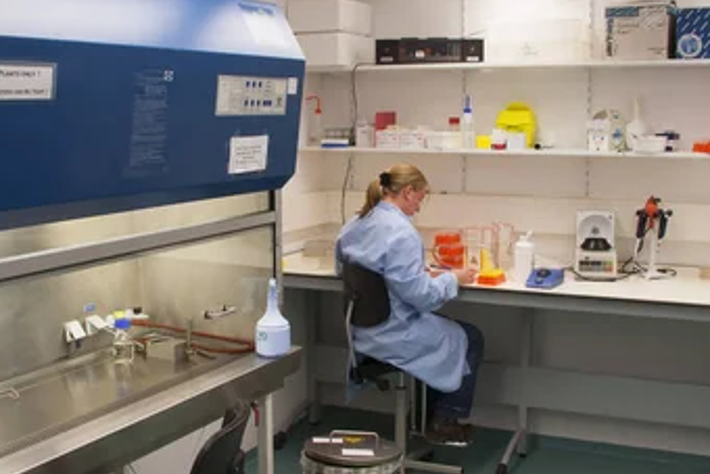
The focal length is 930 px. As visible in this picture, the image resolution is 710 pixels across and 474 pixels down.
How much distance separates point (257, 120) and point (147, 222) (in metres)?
0.54

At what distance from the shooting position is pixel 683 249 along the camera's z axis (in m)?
4.14

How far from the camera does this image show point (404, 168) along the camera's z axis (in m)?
3.55

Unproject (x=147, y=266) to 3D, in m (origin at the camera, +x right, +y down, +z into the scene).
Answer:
(-0.66, 0.09, 2.92)

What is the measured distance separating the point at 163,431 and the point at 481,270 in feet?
6.30

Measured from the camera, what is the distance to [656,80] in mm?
4132

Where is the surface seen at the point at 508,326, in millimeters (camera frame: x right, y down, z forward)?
(729, 428, 4458)

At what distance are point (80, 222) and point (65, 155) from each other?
83cm

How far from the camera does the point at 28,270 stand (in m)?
1.97

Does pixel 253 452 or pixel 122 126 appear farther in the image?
pixel 253 452

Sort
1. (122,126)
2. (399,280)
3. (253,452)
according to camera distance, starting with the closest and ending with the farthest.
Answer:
1. (122,126)
2. (399,280)
3. (253,452)

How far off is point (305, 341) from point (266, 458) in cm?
171

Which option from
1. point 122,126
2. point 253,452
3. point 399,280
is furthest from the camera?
point 253,452

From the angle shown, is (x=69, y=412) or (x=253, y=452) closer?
(x=69, y=412)

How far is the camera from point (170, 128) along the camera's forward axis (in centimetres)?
221

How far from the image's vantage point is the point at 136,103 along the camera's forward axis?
207 centimetres

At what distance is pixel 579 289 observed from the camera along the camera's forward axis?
3695 mm

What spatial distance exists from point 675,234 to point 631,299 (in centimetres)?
74

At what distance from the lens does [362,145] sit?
4.46 m

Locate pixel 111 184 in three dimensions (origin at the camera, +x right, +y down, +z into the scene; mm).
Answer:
(-552, -118, 2088)

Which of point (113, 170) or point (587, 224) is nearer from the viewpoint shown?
point (113, 170)

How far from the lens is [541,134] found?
4350mm

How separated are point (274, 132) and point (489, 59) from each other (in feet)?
6.03
